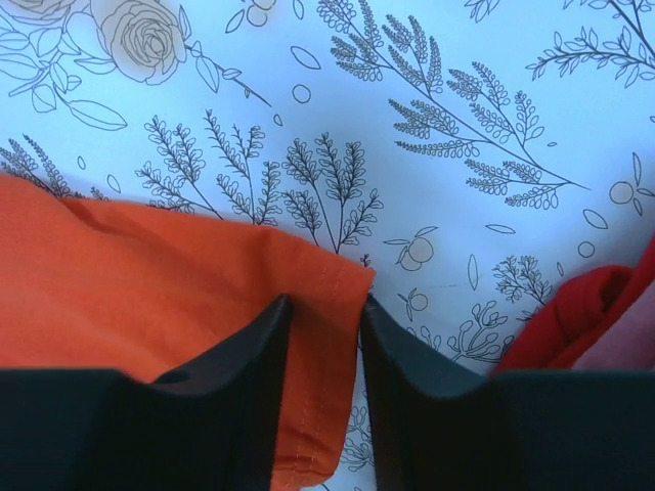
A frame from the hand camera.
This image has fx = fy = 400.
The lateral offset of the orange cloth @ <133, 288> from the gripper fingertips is 6.9 centimetres to the left.
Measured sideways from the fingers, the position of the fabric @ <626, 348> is 8.9 centimetres to the right.
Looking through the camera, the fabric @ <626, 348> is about 11.6 centimetres away.
